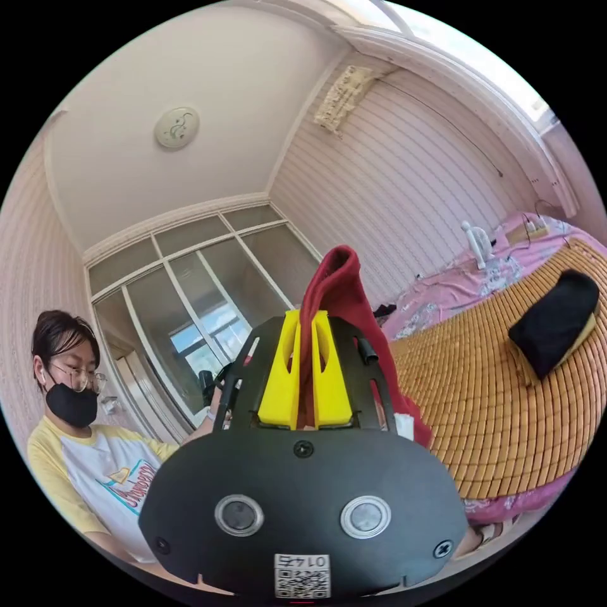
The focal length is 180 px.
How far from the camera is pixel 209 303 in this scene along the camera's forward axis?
7.298 ft

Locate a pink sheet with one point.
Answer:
[455,284]

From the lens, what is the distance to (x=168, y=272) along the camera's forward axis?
79.42 inches

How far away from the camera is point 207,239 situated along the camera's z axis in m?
2.460

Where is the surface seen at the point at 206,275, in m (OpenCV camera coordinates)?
(-1.418, -0.493, 2.317)

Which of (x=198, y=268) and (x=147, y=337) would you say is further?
(x=198, y=268)

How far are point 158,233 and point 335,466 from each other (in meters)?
3.293

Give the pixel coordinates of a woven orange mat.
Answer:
(499, 404)

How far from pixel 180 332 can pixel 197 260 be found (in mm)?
1103

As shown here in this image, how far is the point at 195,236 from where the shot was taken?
7.762 ft

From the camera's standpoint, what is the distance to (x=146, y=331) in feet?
5.512

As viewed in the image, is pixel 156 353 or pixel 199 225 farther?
pixel 199 225

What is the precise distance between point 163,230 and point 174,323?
5.080ft

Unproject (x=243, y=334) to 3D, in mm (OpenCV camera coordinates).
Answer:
(-825, 320, 2288)

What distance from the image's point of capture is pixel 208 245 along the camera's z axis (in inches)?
96.75

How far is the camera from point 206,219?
2.553 metres

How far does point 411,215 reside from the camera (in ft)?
5.598

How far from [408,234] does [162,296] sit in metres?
3.230
